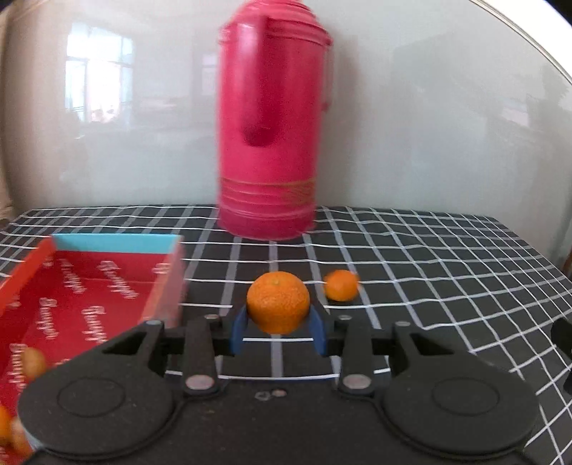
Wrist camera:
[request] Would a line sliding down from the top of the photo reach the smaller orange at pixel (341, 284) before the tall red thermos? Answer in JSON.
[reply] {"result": "no"}
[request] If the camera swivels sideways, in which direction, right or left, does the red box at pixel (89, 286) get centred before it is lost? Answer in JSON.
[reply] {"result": "left"}
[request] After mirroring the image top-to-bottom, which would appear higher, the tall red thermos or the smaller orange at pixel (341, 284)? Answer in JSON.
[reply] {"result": "the smaller orange"}
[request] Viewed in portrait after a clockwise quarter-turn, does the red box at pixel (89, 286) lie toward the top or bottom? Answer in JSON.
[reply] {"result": "top"}
